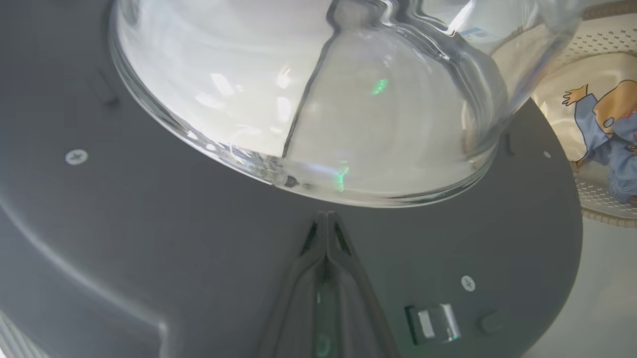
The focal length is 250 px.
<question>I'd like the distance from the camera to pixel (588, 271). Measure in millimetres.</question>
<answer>Roughly 373 millimetres.</answer>
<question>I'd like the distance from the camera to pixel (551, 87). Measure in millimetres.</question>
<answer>Roughly 371 millimetres.</answer>
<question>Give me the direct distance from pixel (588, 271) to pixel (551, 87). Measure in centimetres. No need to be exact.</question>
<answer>It's about 30 centimetres.</answer>
